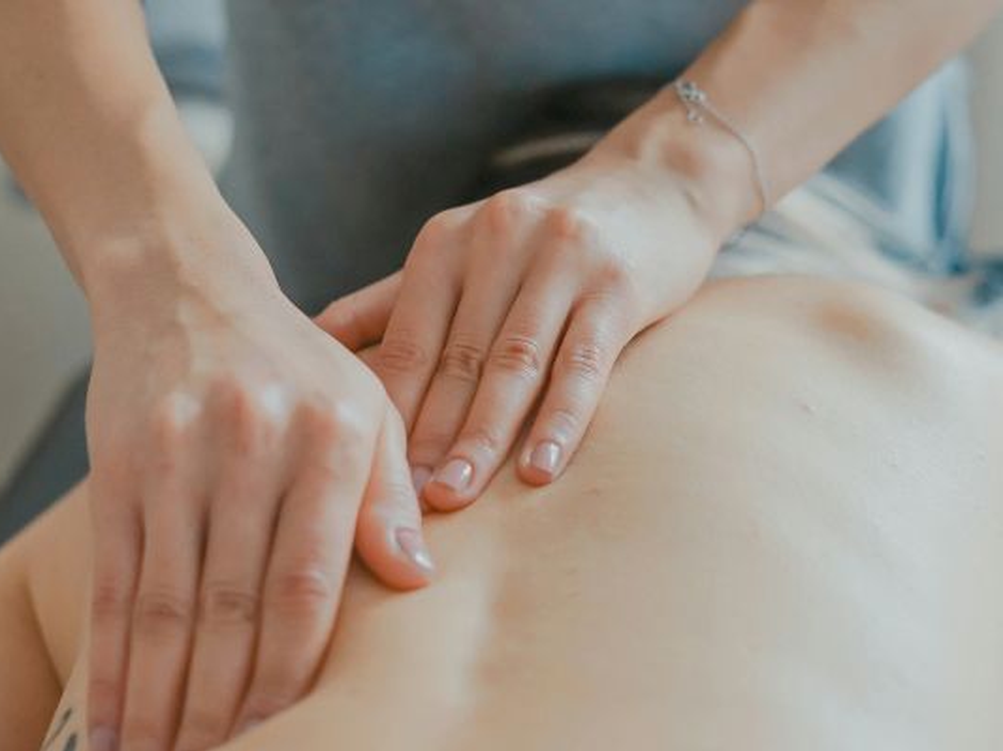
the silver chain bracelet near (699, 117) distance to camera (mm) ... 811
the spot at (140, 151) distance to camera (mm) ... 735
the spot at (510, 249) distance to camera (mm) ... 719
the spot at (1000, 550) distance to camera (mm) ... 649
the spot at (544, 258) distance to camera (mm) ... 713
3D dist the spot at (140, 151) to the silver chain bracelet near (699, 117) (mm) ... 206
